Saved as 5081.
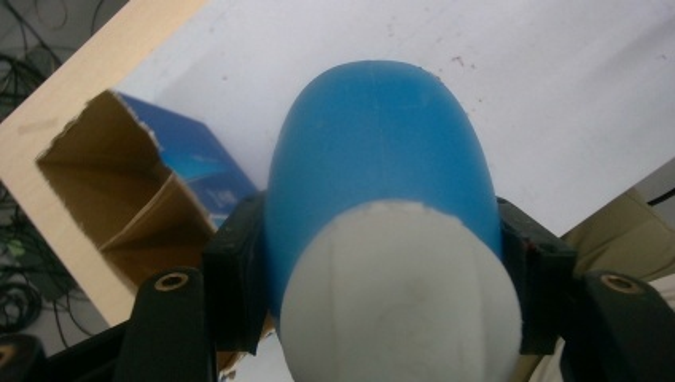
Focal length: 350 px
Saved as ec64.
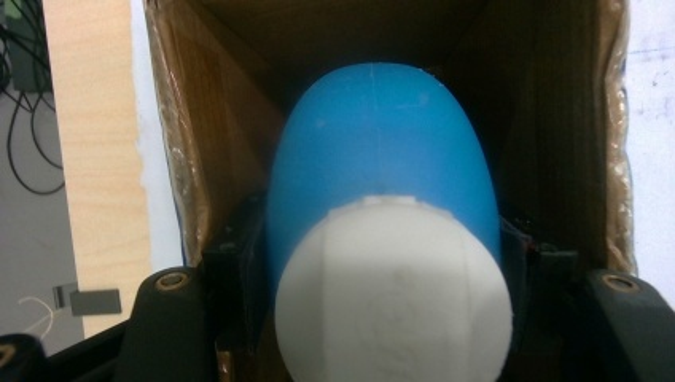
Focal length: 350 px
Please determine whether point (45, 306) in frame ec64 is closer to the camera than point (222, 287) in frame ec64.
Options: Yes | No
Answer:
No
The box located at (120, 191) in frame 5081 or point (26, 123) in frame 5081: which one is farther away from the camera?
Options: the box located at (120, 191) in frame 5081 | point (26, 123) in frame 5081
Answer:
point (26, 123) in frame 5081
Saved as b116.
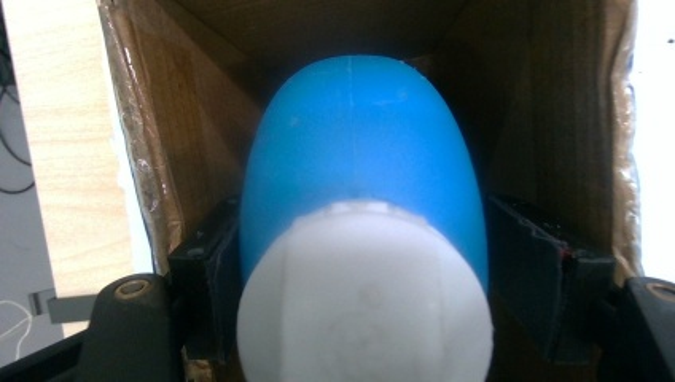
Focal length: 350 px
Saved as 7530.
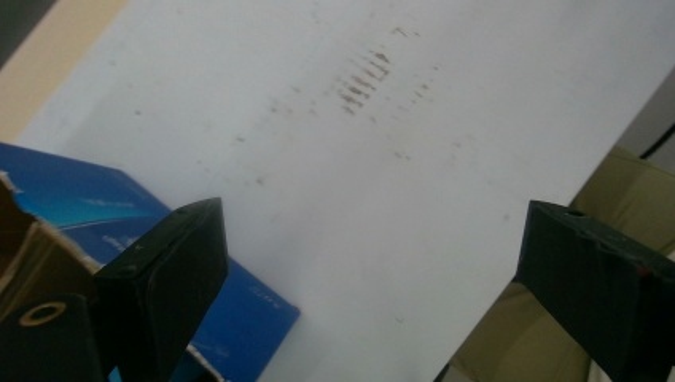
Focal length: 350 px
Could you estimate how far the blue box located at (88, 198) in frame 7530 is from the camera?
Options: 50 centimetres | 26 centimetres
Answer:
26 centimetres
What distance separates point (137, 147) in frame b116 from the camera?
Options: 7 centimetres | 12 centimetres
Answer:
7 centimetres
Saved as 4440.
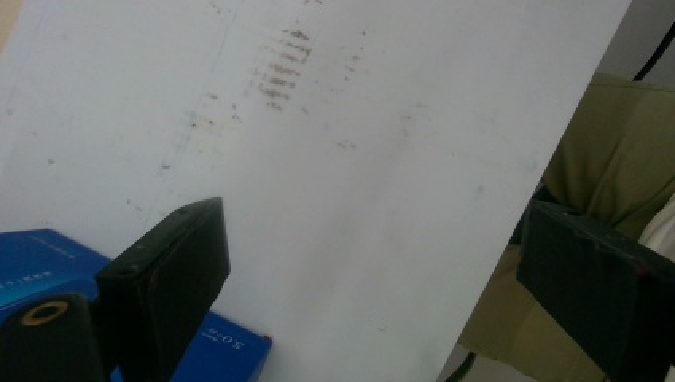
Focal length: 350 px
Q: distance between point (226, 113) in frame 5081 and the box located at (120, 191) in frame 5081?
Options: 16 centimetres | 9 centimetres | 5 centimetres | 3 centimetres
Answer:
16 centimetres
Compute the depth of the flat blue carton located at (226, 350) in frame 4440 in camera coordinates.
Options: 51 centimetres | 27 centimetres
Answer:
27 centimetres
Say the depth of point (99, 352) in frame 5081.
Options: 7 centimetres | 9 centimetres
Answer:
7 centimetres
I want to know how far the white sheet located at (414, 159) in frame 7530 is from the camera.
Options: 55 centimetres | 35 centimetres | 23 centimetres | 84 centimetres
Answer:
35 centimetres
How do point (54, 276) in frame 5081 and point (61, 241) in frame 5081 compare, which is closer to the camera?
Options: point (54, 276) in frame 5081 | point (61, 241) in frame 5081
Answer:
point (61, 241) in frame 5081
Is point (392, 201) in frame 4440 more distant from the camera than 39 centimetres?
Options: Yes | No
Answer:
No
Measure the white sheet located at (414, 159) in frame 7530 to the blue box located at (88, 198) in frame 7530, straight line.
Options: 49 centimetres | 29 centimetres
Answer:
29 centimetres
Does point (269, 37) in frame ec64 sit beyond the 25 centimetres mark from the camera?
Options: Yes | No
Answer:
No
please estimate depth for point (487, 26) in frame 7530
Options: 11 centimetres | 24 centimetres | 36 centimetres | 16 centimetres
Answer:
36 centimetres
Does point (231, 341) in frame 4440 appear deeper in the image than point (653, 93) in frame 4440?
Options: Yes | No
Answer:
No
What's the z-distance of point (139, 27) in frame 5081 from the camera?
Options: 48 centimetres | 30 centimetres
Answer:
48 centimetres
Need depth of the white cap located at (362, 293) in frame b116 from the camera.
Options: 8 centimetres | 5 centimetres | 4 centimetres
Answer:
5 centimetres
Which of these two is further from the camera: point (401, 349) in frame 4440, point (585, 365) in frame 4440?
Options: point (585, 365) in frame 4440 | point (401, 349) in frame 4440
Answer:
point (585, 365) in frame 4440
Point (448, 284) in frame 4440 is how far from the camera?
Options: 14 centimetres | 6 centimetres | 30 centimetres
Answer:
30 centimetres
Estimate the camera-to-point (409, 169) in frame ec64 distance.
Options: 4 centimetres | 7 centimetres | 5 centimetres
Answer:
7 centimetres
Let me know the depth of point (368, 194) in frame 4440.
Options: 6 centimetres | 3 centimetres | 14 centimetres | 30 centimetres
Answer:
30 centimetres
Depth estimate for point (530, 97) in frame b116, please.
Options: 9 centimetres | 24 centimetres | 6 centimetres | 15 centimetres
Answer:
9 centimetres
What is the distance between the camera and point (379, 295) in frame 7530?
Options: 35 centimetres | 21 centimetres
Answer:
35 centimetres
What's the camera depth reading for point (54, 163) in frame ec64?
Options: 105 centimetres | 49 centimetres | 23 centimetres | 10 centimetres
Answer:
105 centimetres
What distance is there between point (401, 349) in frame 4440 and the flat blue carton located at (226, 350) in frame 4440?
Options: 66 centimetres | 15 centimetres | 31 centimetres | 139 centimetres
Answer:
15 centimetres
